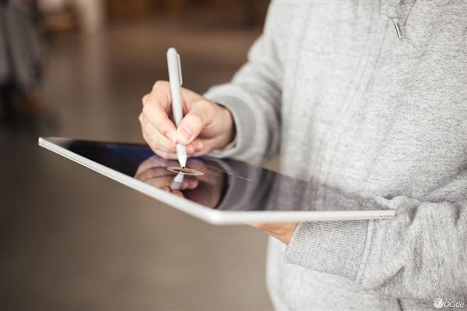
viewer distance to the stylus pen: 917 mm
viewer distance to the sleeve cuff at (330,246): 846 mm
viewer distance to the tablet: 815 mm
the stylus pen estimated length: 128 mm
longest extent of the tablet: 345 mm
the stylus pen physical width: 8 mm
